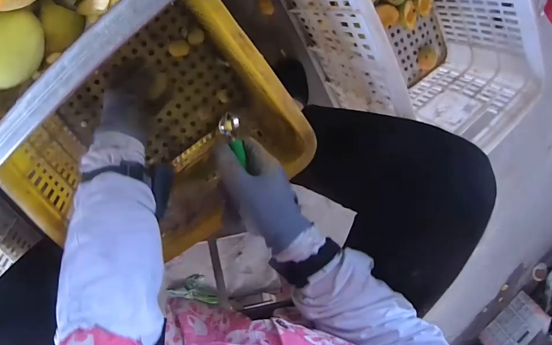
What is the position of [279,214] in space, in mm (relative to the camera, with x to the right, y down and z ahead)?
(4, 45, 382)

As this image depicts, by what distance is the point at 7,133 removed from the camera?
0.598 feet

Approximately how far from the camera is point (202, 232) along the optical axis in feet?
1.630

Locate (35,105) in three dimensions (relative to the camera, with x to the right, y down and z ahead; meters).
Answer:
(-0.147, -0.038, 0.181)

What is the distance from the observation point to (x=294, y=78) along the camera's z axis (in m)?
0.683

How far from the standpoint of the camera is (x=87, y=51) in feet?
0.589

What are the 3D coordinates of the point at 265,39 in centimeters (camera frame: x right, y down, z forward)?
(-1.5, -24.1, 62.5)

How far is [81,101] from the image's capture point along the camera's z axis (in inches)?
22.91

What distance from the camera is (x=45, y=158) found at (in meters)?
0.464

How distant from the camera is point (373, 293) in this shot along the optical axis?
355 millimetres

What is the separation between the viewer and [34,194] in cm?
39.0

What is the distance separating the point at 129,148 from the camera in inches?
15.19
